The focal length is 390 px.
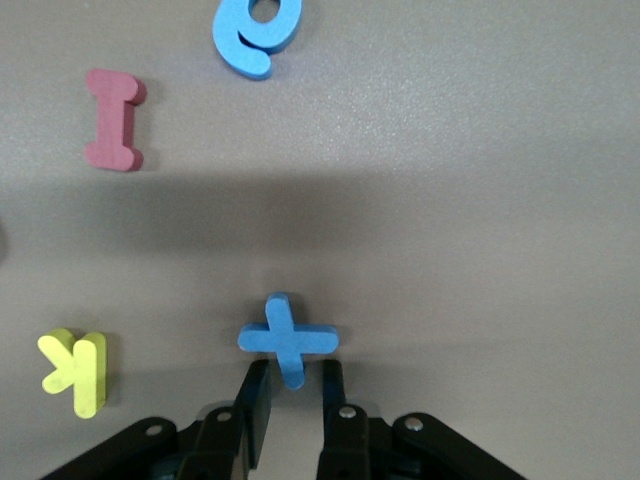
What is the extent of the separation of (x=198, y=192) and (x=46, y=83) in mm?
62

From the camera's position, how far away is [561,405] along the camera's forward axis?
0.161 metres

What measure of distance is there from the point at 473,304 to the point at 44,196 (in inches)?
6.55

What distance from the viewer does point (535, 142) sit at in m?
0.138

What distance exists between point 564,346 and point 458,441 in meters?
0.083

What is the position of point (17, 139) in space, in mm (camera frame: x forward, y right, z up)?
(135, -108, 36)

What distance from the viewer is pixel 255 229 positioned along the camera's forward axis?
0.144 meters

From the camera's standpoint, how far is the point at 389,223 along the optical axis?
14.4 centimetres

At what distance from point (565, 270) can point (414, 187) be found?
0.225ft

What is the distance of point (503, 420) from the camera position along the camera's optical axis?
0.163 m

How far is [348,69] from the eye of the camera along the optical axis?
5.21 inches

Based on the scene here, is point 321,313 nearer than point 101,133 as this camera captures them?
No

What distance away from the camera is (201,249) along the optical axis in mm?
145

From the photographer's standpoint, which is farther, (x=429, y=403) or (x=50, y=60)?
(x=429, y=403)

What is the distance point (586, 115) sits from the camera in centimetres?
13.6

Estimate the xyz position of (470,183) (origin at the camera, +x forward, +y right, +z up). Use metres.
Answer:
(0.141, 0.054, 0.021)

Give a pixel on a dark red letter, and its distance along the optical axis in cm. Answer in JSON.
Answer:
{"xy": [115, 133], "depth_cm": 12.9}
